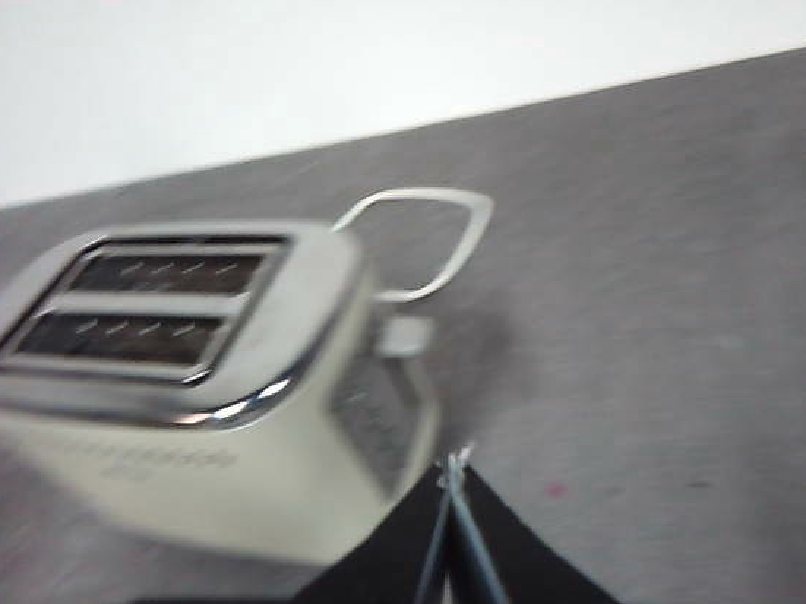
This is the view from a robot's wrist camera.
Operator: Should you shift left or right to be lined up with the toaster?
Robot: Left
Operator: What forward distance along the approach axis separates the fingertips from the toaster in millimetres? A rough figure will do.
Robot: 183mm
